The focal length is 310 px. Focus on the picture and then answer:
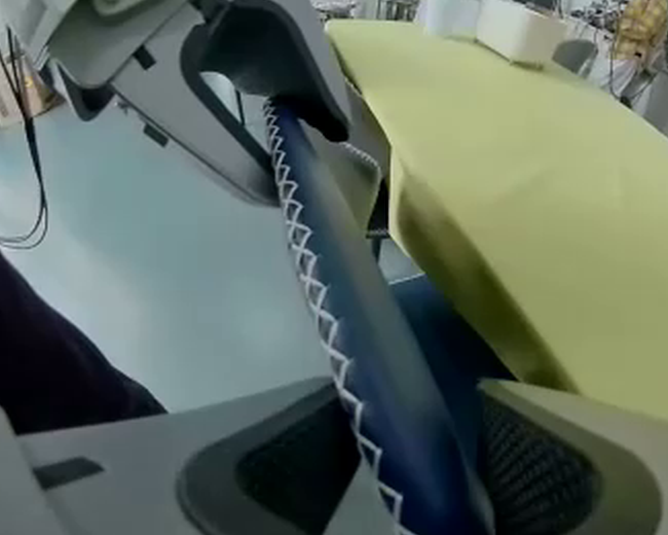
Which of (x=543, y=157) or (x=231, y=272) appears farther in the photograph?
(x=231, y=272)

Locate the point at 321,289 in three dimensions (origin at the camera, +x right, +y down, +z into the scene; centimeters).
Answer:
(-0.4, 0.7, 10.7)

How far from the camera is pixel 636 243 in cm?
22.2

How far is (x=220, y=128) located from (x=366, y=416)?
127mm

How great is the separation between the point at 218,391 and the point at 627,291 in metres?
1.016

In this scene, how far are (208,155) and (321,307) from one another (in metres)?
0.084

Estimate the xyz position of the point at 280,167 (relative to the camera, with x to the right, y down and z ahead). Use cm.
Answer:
(-2.7, -4.7, 14.9)

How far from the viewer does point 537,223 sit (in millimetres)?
242

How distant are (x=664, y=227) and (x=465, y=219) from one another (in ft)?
0.913

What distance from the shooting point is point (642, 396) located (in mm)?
144

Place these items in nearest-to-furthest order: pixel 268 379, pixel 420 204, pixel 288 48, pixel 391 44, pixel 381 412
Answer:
1. pixel 381 412
2. pixel 288 48
3. pixel 420 204
4. pixel 391 44
5. pixel 268 379

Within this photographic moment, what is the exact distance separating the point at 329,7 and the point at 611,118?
96.86 inches

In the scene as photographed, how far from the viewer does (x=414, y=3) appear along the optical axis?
2.757 m

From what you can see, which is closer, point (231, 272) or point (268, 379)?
point (268, 379)

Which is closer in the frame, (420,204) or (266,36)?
(266,36)

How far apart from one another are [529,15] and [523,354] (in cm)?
69.3

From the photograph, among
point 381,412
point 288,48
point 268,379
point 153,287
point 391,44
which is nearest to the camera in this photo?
point 381,412

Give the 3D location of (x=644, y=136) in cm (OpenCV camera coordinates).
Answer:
(60.0, -25.1, 37.8)

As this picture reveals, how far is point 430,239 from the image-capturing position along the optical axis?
292 mm

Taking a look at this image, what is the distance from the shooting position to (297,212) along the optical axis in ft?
0.424

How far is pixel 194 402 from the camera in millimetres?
917

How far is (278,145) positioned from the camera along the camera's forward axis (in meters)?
0.159

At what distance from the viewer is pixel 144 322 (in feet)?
3.474
